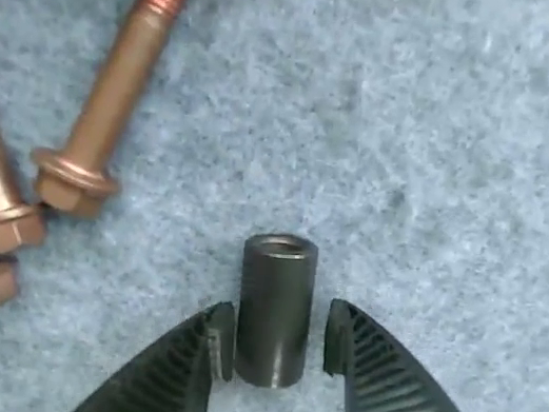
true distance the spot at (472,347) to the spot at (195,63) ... 0.103 m
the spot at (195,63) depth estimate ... 0.112 m
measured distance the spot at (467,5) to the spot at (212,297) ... 0.093 m
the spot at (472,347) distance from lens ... 0.130 m
